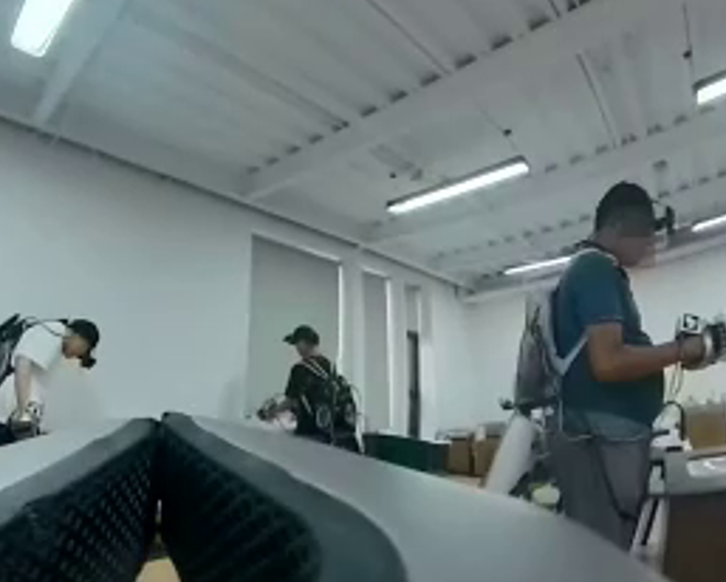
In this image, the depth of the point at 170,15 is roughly 190 centimeters.
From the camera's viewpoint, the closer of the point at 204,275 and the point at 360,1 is the point at 360,1.
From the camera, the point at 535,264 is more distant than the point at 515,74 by 382 centimeters.
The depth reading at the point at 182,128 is 303 centimeters.
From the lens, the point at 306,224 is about 470 centimeters away.
